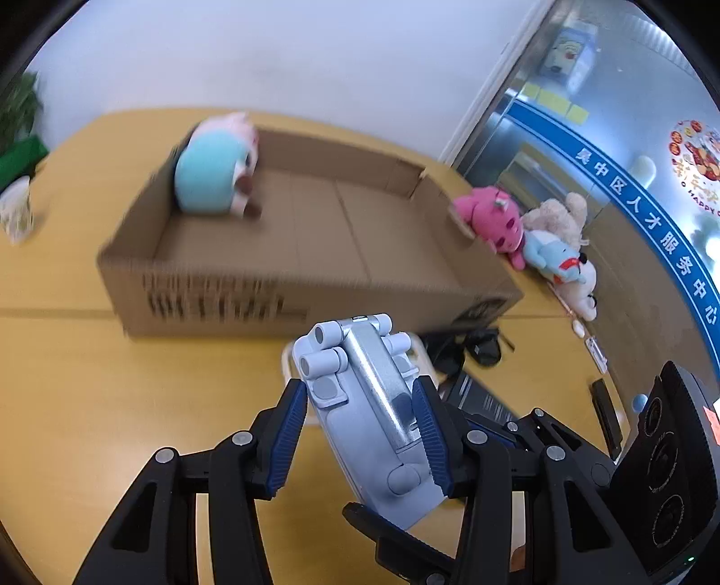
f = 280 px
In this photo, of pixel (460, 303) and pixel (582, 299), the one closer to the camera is pixel (460, 303).
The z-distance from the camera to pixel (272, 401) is 214 millimetres.
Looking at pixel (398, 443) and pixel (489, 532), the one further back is pixel (398, 443).
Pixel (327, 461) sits 200 millimetres from the camera.
